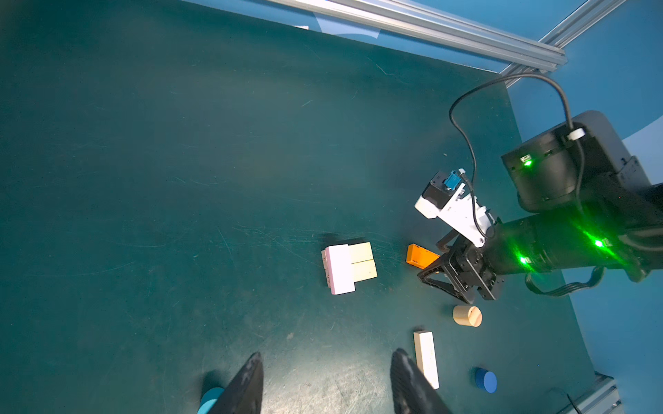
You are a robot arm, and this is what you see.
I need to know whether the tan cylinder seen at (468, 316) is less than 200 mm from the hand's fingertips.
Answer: no
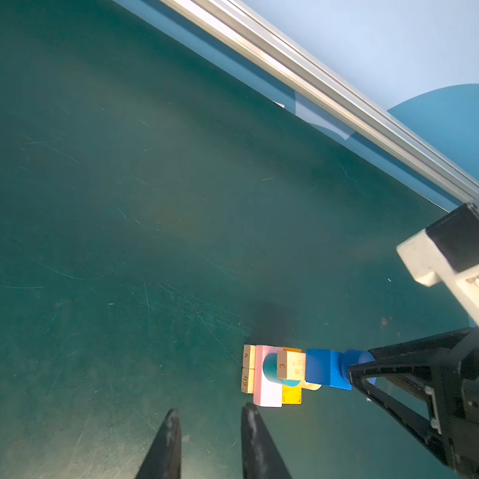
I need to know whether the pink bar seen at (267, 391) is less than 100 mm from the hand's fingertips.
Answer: no
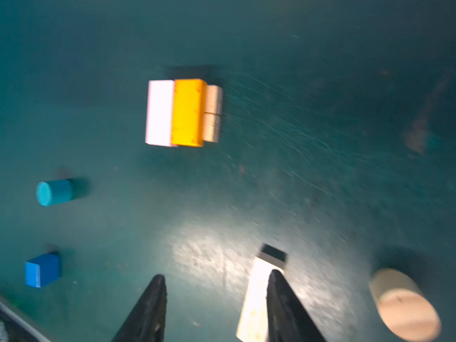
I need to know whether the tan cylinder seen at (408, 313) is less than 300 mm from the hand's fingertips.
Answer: yes
